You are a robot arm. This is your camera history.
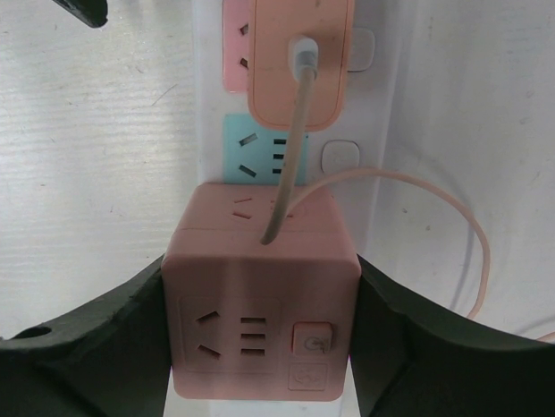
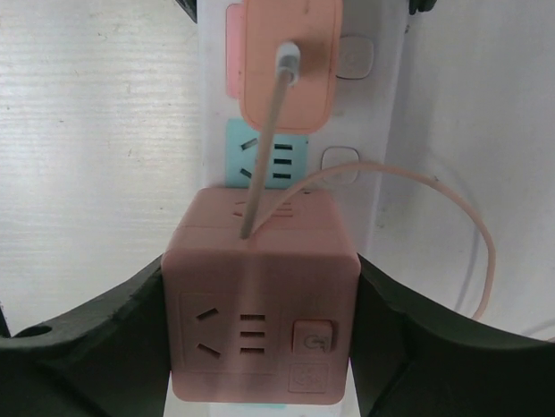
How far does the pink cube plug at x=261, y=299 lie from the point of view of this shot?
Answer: 0.114 m
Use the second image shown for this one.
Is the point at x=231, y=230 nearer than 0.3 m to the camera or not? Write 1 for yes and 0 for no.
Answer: 1
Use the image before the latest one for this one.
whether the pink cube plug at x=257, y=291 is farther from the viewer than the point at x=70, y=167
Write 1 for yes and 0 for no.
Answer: 0
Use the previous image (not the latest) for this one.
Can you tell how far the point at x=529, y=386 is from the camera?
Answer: 0.048 m
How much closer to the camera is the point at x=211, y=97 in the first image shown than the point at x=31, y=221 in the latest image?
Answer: 0.068 m
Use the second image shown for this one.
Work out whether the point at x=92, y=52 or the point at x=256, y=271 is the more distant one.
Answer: the point at x=92, y=52
